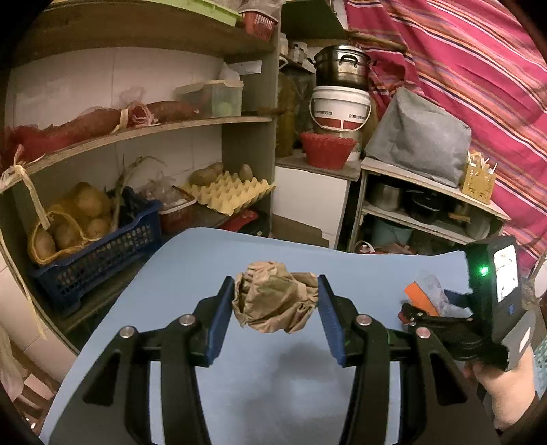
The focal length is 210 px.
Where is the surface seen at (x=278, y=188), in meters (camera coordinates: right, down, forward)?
(0.021, -0.154, 0.869)

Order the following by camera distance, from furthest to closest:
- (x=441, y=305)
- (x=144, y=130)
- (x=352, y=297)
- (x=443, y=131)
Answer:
(x=443, y=131), (x=144, y=130), (x=352, y=297), (x=441, y=305)

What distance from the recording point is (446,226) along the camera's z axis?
738 mm

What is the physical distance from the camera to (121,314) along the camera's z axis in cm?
21.4

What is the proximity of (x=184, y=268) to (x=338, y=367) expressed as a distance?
25.9 cm

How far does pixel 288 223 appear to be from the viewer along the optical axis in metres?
0.912

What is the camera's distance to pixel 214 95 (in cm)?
52.0

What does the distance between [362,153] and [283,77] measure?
54.3 cm

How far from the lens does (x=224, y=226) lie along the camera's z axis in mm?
712

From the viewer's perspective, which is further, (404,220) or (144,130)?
(404,220)

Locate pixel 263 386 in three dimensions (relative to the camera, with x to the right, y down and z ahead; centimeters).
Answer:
(-1.0, 15.9, 16.3)

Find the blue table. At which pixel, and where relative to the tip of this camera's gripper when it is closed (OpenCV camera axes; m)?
[191,260], offset (-0.133, 0.023, 0.192)

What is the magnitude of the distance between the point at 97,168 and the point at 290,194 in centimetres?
71.5

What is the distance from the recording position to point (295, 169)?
0.802 meters

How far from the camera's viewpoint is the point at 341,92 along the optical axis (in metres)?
0.786

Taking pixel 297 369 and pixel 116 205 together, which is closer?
pixel 297 369

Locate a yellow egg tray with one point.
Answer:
(229,192)

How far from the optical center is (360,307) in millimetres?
248

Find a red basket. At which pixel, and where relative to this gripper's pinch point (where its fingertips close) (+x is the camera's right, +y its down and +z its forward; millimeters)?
(327, 151), offset (202, -315, 618)

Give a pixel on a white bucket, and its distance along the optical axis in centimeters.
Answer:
(340, 108), 82.9 centimeters

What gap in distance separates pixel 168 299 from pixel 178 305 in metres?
0.021

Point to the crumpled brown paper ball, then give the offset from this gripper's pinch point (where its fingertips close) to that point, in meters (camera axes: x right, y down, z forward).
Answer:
[274, 296], offset (0.000, -0.001, -0.033)
